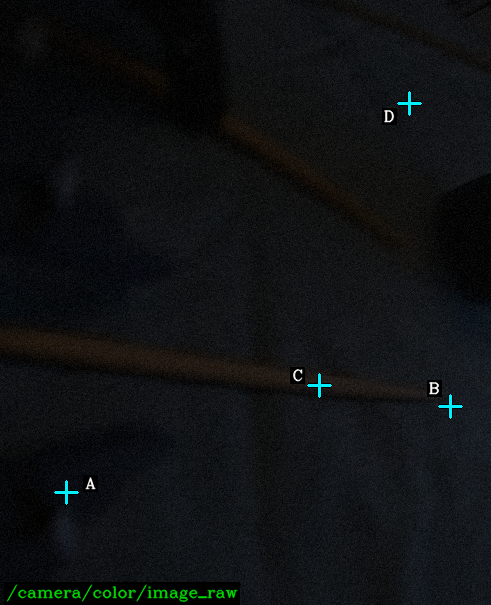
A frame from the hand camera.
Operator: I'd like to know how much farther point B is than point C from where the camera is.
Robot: Approximately 0.049 meters
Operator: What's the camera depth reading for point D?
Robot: Approximately 0.286 meters
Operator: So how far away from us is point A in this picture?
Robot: Approximately 0.084 meters
